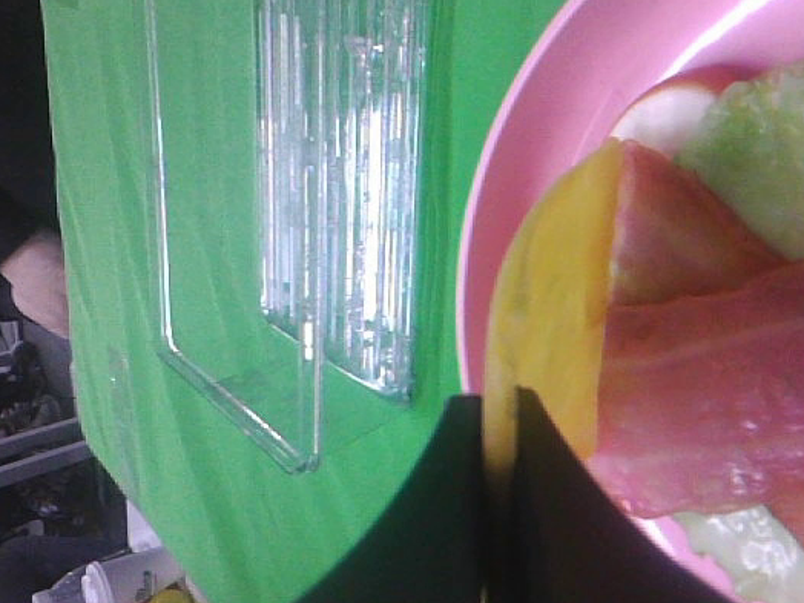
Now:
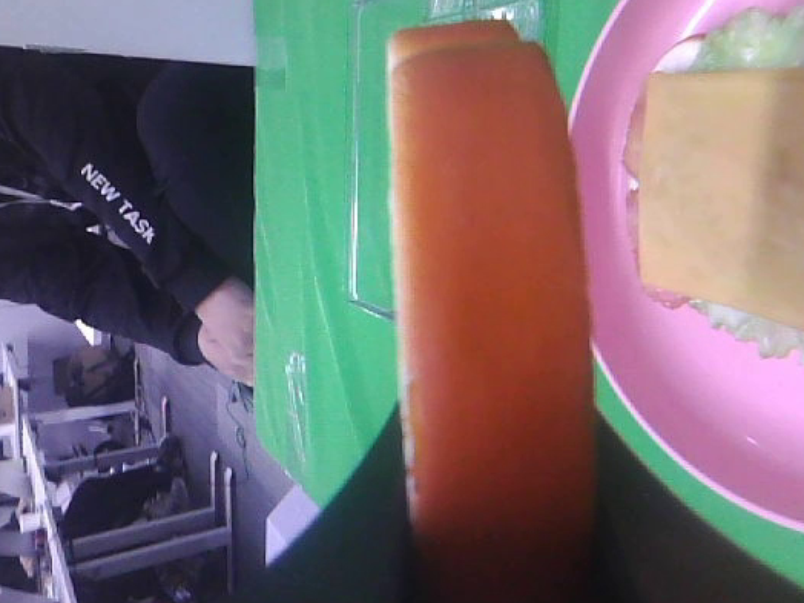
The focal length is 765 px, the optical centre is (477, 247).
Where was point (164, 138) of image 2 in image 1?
out of view
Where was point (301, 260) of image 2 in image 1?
[115, 241]
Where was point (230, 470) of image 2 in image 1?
hidden
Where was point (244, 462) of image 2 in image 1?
hidden
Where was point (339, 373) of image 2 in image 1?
[171, 395]
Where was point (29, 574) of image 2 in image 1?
out of view
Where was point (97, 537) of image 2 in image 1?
out of view
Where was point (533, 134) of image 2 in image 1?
moved
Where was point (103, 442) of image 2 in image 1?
out of view
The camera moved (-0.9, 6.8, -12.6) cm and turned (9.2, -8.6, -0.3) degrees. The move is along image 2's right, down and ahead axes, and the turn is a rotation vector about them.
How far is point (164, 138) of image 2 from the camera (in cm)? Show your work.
In image 1: out of view, so can't triangulate
Depth by eye ≈ 82.4 cm
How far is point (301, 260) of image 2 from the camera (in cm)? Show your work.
In image 1: (115, 241)
Lens distortion: small
With the camera's turn undone = (115, 241) rotated by (-9.2, 8.6, 0.3) degrees = (244, 360)
Disparity in y = 360 − 260 = 100 px
Pixels from centre = 360 − 247 = 113 px
Depth = (focal length × move down − pixels from centre × move ahead) ÷ disparity = (765 × 6.8 − 113 × (-12.6)) ÷ 100 = (5202 − (-1423.8)) ÷ 100 = 6625.8 ÷ 100 = 66.3 cm
